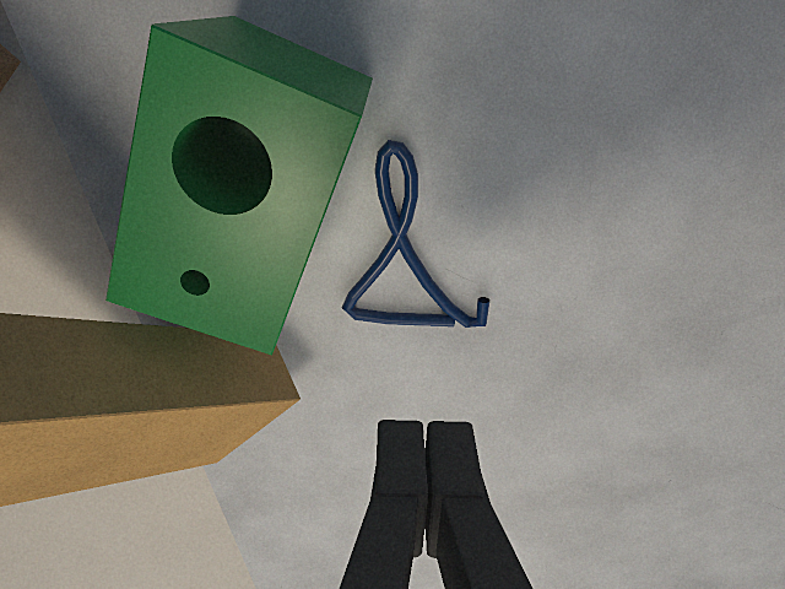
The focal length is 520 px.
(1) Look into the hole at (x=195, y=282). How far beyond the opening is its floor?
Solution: 0.3 in
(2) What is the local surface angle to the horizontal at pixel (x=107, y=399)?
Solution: 90 deg
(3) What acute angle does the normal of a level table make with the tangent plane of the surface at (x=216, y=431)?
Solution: 46 deg
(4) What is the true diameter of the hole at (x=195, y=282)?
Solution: 0.3 in
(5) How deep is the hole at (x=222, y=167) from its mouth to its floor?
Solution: 1.4 in
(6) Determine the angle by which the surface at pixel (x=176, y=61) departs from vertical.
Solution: 90 deg
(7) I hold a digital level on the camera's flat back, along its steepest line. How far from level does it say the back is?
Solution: 30 deg
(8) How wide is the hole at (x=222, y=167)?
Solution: 0.9 in
